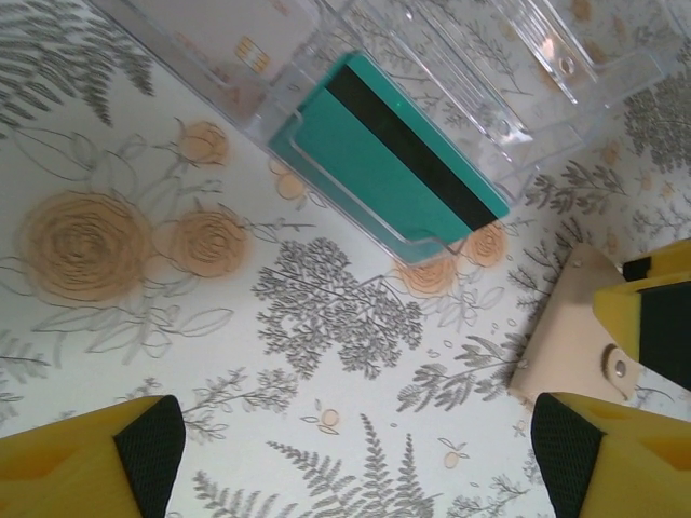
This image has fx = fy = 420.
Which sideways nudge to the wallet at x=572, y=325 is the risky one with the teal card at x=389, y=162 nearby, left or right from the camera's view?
Left.

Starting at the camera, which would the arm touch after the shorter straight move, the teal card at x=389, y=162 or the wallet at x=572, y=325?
The teal card.

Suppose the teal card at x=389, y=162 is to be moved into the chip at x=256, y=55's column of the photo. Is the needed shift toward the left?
Yes.

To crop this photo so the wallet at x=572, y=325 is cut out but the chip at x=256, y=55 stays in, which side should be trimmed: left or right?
Right.

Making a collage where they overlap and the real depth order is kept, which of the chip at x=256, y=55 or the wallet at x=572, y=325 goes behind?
The wallet.

